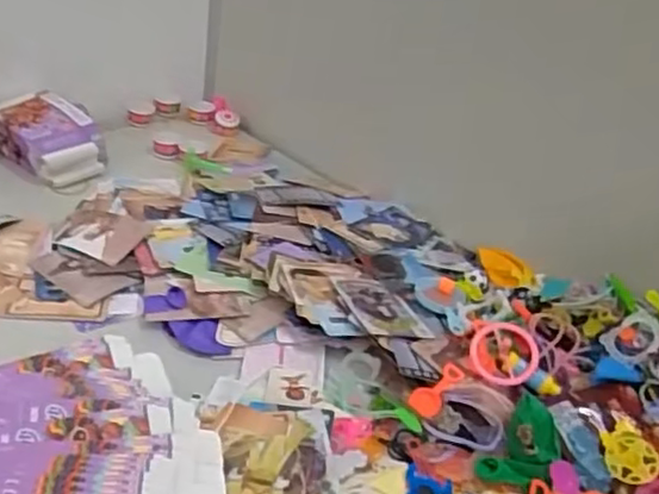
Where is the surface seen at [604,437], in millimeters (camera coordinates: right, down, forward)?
(193, 134, 526)

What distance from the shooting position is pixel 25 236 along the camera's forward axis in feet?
2.14

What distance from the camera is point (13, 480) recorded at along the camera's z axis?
15.54 inches

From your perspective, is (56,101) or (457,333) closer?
(457,333)

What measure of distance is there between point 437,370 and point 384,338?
4.6 cm

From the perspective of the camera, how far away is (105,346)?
47.4 cm

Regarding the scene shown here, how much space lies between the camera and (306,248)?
0.69m

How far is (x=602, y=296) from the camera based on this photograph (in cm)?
58.6

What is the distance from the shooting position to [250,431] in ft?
1.61

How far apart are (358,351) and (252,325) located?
8.9 cm

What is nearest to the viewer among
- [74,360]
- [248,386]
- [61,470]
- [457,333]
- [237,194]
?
[61,470]

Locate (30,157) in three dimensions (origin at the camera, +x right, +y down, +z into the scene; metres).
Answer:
(-0.318, -0.095, 0.745)

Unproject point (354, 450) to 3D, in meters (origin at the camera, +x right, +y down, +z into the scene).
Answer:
(0.016, 0.138, 0.495)

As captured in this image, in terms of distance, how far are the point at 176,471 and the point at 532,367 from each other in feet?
0.93

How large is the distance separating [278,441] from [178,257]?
0.23 metres

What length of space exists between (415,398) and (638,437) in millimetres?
154

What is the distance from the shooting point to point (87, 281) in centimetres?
61.9

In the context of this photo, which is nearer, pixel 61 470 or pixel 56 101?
pixel 61 470

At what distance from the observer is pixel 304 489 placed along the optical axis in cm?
45.9

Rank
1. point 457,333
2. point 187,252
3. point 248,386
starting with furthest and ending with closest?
point 187,252 > point 457,333 > point 248,386

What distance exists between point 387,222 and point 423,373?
24.4 cm

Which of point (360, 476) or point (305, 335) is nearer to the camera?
point (360, 476)

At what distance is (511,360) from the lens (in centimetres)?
57.0
